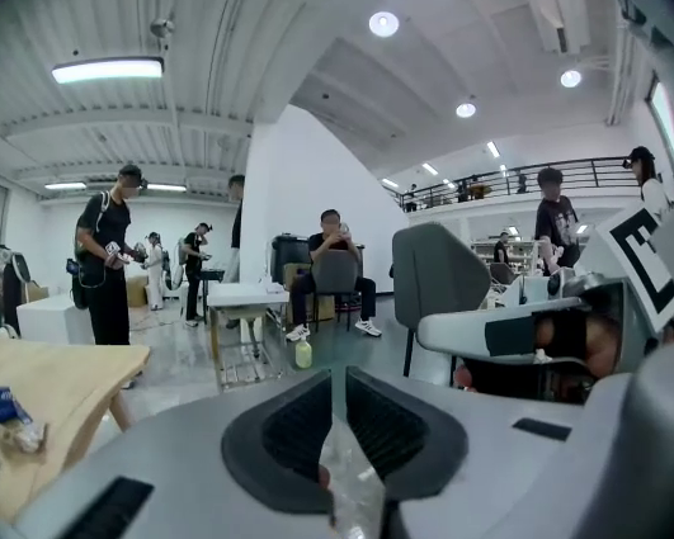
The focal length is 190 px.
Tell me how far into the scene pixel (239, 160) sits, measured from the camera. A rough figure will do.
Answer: Somewhere near 310 centimetres.
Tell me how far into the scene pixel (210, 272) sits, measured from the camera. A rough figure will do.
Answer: Somewhere near 270 centimetres.
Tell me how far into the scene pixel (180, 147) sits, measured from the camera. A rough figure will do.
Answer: Somewhere near 227 centimetres.
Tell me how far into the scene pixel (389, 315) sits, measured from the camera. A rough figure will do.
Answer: Somewhere near 264 centimetres.
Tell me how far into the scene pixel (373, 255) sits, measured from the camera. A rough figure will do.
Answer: Somewhere near 400 centimetres.
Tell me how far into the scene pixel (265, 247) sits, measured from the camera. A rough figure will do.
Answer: Somewhere near 201 centimetres.
